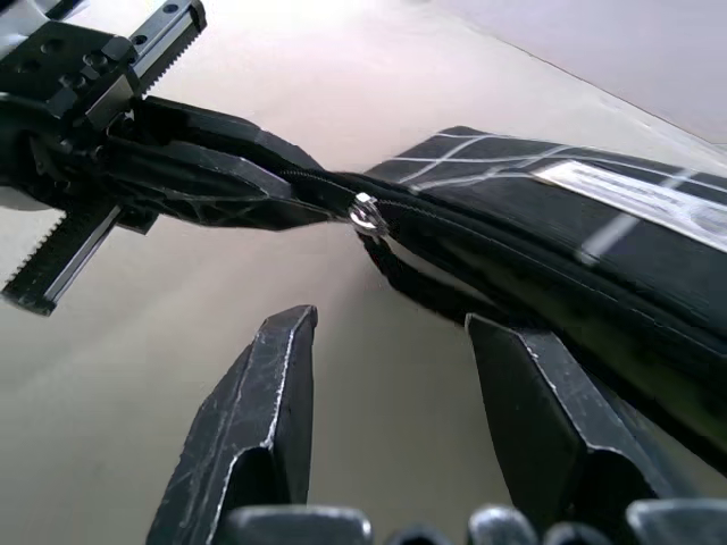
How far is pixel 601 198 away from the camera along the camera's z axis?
11.9 centimetres

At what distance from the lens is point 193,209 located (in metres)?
0.139

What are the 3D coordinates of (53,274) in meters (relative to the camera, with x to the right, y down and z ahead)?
(-0.092, 0.001, 0.133)

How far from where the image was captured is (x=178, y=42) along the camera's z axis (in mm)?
153

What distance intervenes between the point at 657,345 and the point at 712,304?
0.012m

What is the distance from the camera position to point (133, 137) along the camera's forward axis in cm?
14.4

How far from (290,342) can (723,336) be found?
7.4 centimetres

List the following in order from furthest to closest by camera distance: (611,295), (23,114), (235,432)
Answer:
(23,114) → (611,295) → (235,432)

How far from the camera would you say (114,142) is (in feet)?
0.446

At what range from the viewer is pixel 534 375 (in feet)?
0.227

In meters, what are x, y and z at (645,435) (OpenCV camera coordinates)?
(0.038, 0.022, 0.059)

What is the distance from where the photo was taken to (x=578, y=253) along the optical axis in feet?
0.309

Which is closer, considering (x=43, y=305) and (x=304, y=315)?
(x=304, y=315)

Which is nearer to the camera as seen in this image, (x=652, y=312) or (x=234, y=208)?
(x=652, y=312)

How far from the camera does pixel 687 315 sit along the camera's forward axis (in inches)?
3.09

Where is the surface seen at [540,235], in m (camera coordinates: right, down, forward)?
(0.040, -0.008, 0.098)

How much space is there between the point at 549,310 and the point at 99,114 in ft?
0.434

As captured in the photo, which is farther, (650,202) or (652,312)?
(650,202)

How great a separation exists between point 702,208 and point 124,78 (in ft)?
0.542

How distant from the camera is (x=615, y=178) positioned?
13.0 centimetres

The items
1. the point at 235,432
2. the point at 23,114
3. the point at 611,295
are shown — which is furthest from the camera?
the point at 23,114

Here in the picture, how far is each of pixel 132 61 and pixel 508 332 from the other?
134 mm

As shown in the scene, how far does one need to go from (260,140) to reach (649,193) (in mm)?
111
